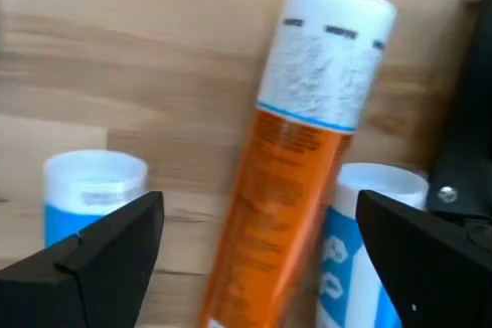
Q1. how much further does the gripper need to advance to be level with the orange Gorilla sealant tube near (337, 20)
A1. 0.041 m

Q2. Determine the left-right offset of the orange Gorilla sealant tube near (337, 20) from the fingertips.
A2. Right by 0.030 m

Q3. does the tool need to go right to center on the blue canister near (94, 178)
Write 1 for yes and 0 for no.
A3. 0

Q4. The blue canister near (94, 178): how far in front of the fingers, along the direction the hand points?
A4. 0.038 m

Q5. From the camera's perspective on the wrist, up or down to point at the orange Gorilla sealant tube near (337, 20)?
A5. Up

